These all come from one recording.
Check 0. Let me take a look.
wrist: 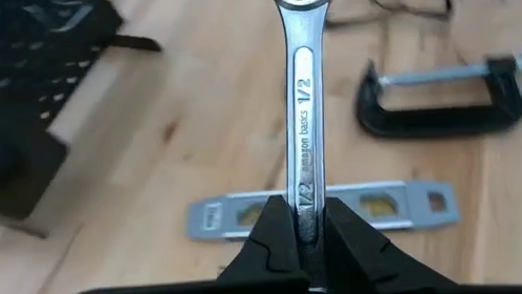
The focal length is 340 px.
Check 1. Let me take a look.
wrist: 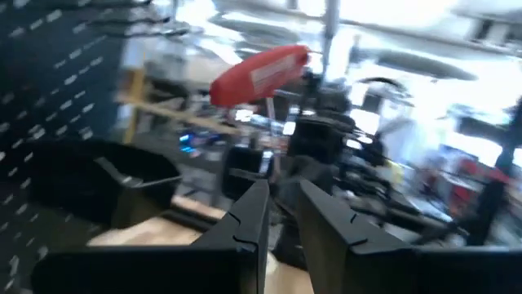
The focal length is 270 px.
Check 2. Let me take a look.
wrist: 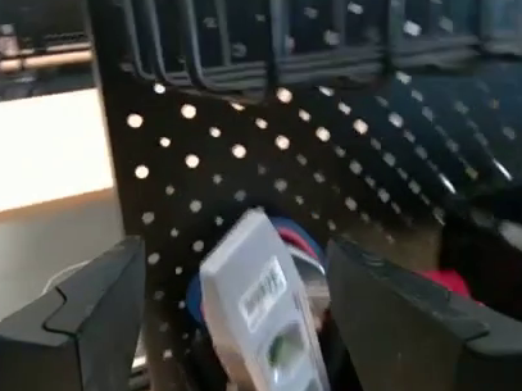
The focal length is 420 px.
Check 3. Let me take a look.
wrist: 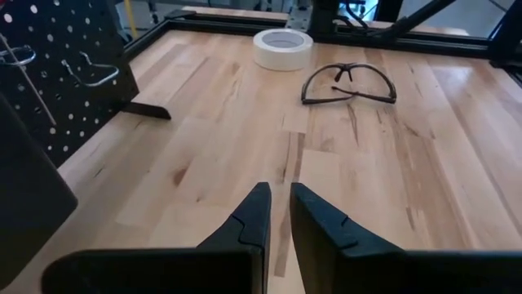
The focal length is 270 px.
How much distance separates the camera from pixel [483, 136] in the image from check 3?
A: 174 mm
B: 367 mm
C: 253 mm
B
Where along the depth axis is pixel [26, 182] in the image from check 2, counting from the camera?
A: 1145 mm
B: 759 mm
B
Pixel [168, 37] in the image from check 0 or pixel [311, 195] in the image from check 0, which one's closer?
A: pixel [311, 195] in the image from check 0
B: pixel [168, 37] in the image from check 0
A
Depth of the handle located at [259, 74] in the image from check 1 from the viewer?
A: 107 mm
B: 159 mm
B
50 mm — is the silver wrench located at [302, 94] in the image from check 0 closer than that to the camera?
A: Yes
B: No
B
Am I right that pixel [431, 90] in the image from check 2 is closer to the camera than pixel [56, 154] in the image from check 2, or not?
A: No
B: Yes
B
